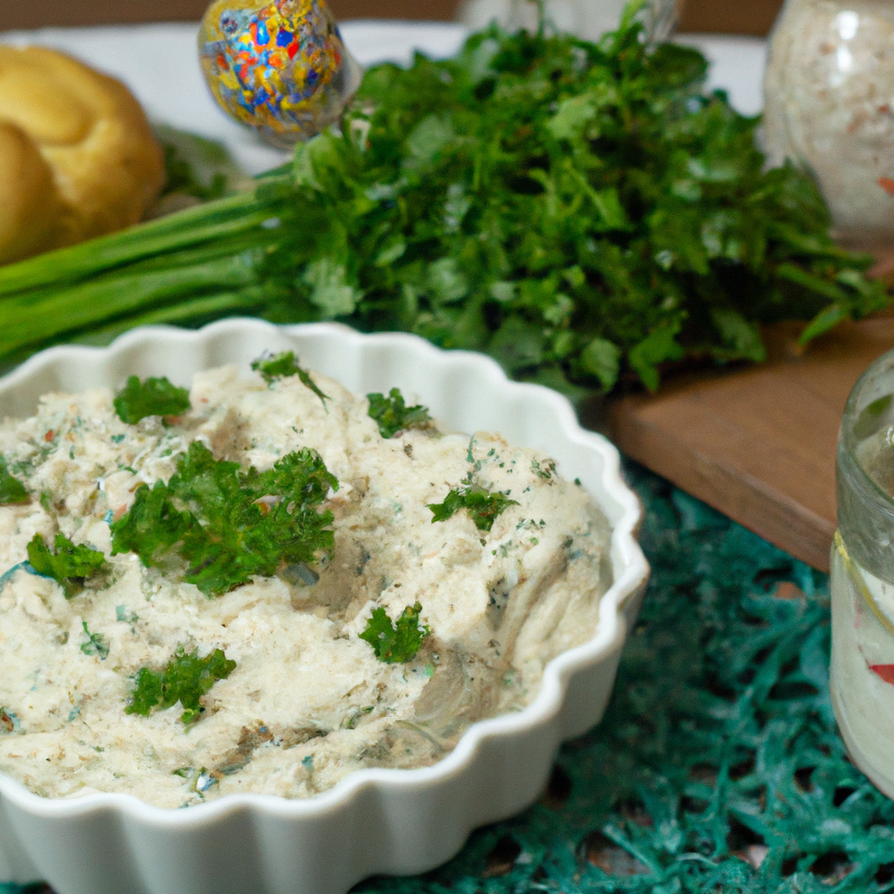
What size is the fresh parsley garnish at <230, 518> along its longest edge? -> 5.2 centimeters.
